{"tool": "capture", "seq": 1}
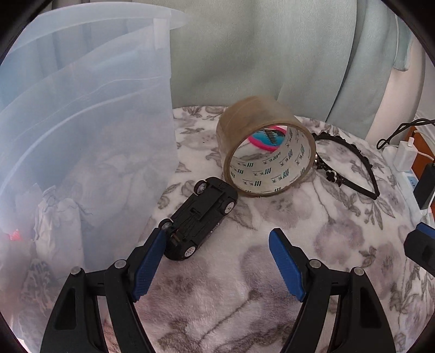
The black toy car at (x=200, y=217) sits 4.8 inches from the camera.
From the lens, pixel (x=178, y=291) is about 4.1 inches away.
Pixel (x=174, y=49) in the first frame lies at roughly 7.8 inches from the camera.
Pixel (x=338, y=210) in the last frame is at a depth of 5.7 inches.
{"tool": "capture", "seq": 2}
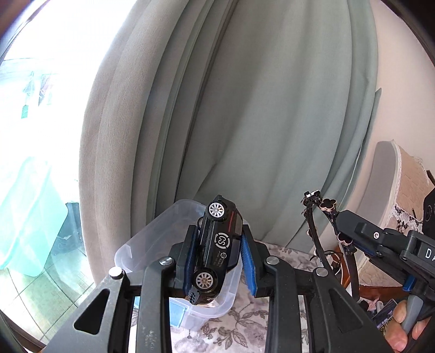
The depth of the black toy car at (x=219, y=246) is 3.7 inches.
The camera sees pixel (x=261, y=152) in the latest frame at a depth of 18.8 inches.
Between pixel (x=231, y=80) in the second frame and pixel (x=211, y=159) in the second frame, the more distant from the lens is pixel (x=211, y=159) in the second frame.
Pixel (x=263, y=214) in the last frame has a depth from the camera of 23.0 inches.
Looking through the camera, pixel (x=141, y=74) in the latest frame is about 7.3 inches away.
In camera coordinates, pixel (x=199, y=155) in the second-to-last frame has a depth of 8.2 inches.
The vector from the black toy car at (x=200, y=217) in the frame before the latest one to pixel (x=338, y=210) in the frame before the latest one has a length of 5.7 inches.
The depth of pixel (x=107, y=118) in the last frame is 7.5 inches.
